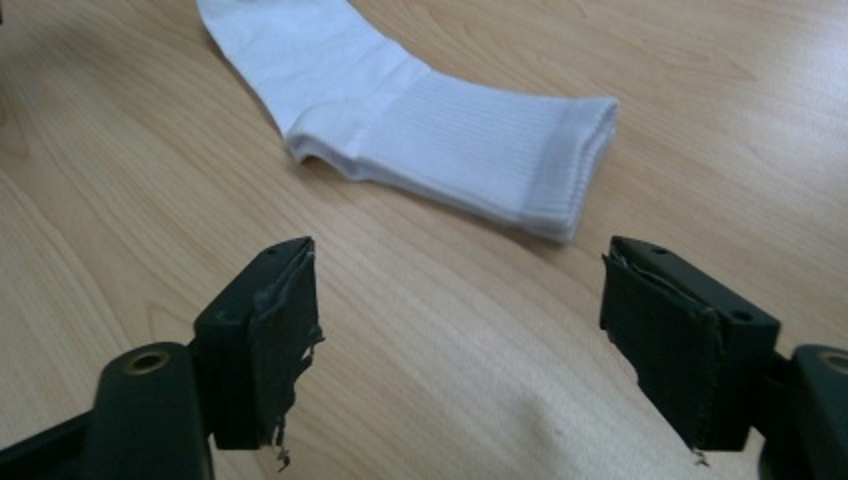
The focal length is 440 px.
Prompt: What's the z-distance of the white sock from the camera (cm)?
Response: The camera is 22.9 centimeters from the white sock.

